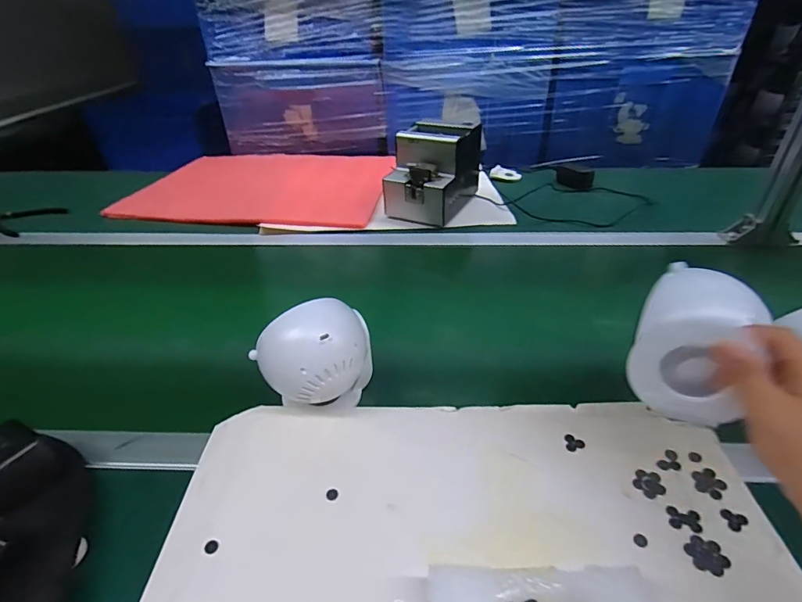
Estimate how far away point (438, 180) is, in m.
0.795
